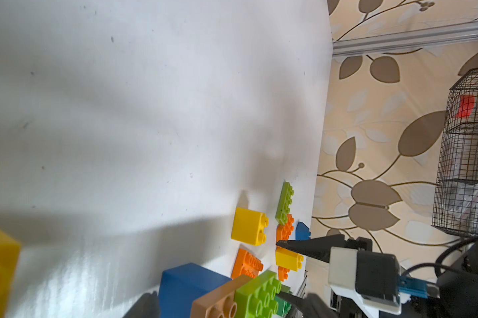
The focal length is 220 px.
Input: In 'the yellow brick located at column 250, row 222 is ___ the camera than the blue brick located at column 188, row 281', which phrase, farther from or closer to, would make the sentence wrong?
Output: closer to
Input: If the blue brick located at column 188, row 281 is ranked as less distant from the camera than the yellow brick located at column 250, row 222, is that ranking wrong or correct?
Output: correct
